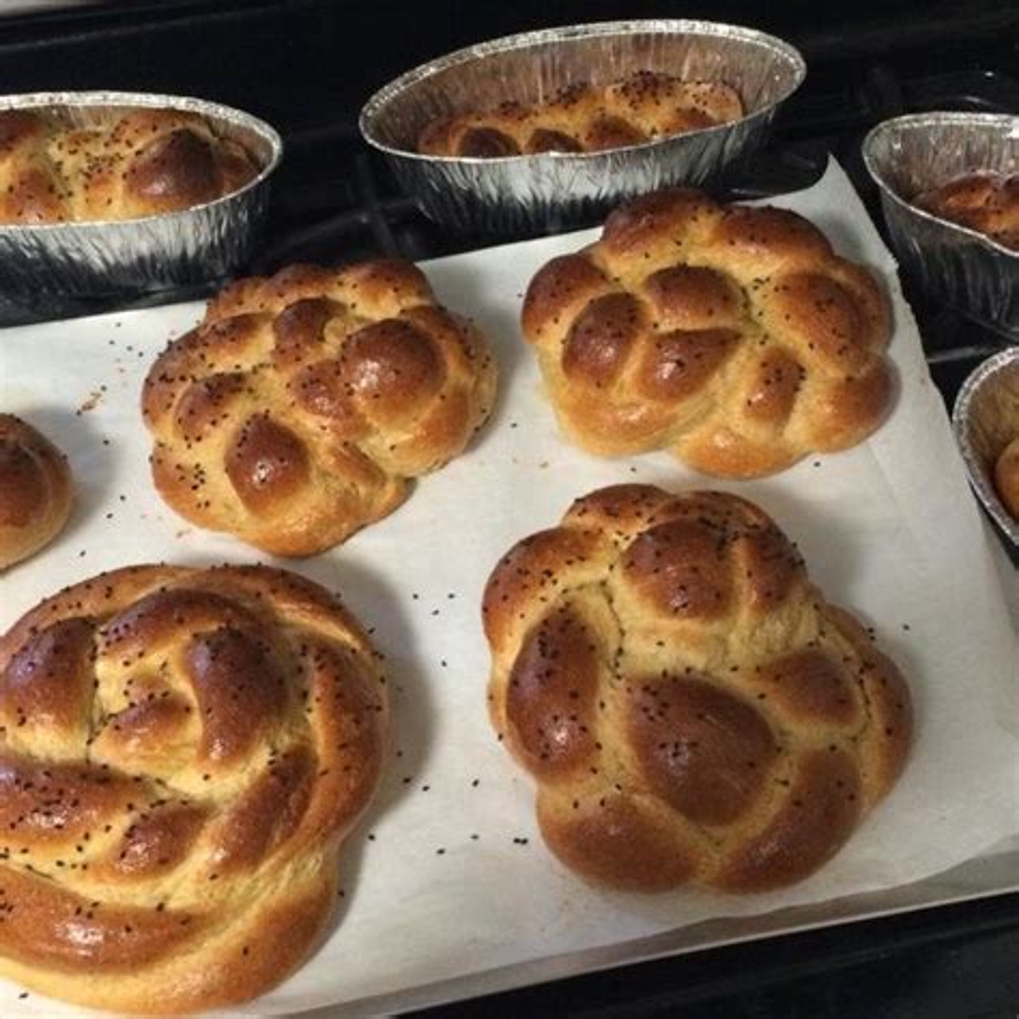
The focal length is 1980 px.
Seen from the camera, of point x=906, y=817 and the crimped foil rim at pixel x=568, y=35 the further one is the crimped foil rim at pixel x=568, y=35.
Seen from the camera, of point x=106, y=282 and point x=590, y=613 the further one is point x=106, y=282.
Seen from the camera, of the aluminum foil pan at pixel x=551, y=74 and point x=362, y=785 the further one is the aluminum foil pan at pixel x=551, y=74.
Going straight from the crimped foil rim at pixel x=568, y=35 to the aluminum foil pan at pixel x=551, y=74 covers 0.9 inches.
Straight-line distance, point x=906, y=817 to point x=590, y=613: 5.6 inches.
